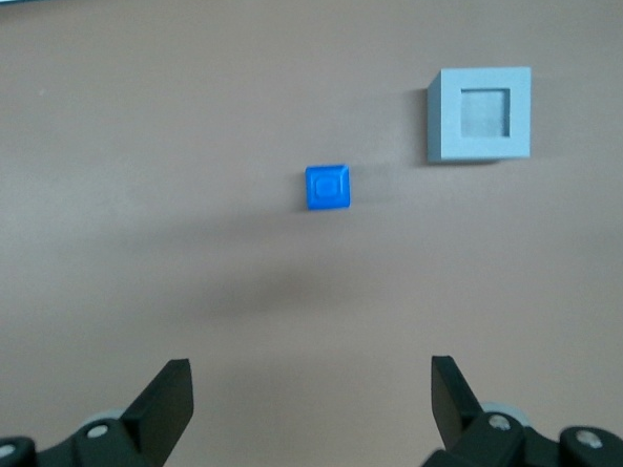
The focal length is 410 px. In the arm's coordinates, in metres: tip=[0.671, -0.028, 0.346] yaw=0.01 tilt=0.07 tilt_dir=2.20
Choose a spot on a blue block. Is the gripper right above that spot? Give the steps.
Blue block: pixel (477, 105)
Going straight down, the gripper lands at: (346, 238)
Error right in the image: about 0.140 m
Error up in the image: about 0.145 m
Image right, in the arm's axes = (cos(yaw), sin(yaw)) = (cos(0.01), sin(0.01)) = (1.000, 0.010)
Image up, in the arm's axes = (-sin(yaw), cos(yaw)) = (-0.010, 1.000)
Move = error right * image right + error up * image up = 0.140 * (1.000, 0.010) + 0.145 * (-0.010, 1.000) = (0.139, 0.146) m
Goal = tip + move = (0.671, -0.028) + (0.139, 0.146) = (0.810, 0.118) m
Length of the move = sqrt(0.139^2 + 0.146^2) = 0.202 m
Lined up (within 0.02 m)? 0.202 >= 0.02, so no
